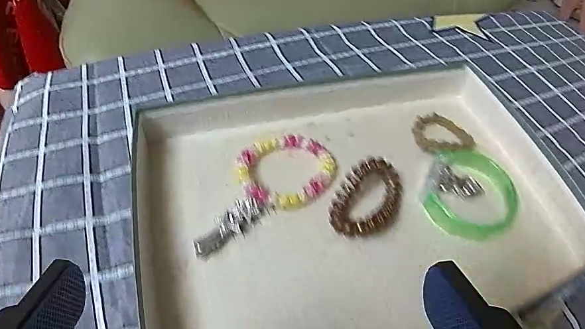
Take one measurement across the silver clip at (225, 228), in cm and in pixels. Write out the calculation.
Physical size ≈ 5.1 cm
Edges: (195, 252), (258, 203)
Size in pixels = sqrt((258 - 195)^2 + (252 - 203)^2) = 80 px
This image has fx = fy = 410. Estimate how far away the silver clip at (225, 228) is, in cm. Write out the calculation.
Distance = focal length * physical size / size in pixels = 410 * 5.1 / 80 = 26.1 cm
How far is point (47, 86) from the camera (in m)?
0.368
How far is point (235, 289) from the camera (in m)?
0.221
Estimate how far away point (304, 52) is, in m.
0.409
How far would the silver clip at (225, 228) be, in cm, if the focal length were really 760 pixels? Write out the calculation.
Distance = focal length * physical size / size in pixels = 760 * 5.1 / 80 = 48.4 cm
